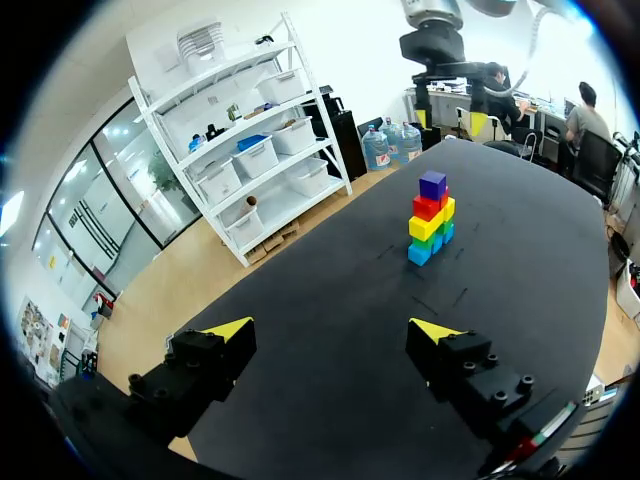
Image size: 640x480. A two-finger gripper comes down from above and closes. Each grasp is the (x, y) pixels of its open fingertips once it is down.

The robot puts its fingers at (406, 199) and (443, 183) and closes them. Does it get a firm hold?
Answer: Yes

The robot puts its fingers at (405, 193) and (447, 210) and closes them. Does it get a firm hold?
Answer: Yes

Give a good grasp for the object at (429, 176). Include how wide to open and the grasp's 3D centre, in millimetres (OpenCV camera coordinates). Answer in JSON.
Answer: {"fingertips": [[411, 197], [455, 190]], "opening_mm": 73, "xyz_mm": [157, -76, 283]}

